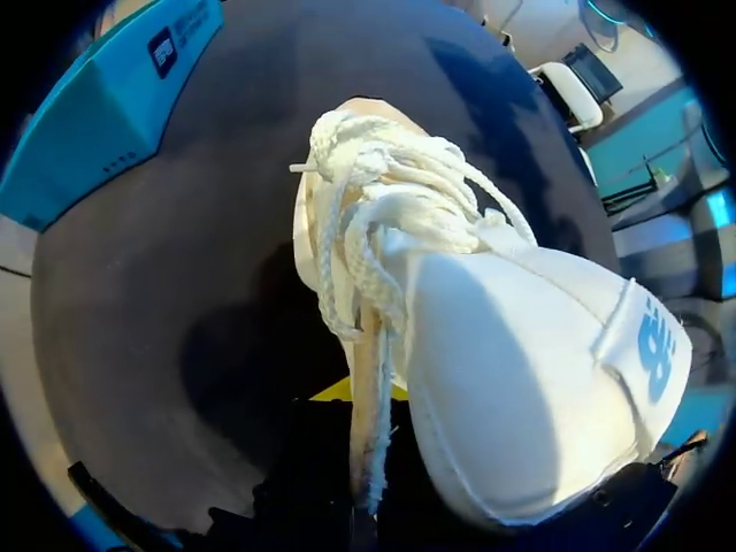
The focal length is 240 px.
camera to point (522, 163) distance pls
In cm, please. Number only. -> 21.8
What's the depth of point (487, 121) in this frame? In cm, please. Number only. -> 21.7
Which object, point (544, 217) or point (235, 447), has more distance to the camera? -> point (544, 217)
